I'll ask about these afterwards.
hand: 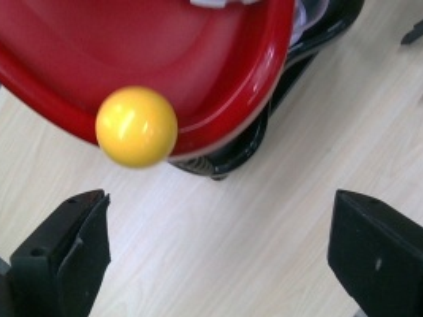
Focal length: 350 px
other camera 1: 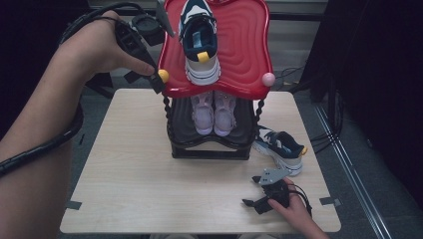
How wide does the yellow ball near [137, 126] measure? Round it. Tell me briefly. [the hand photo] About 0.03 m, judging by the image.
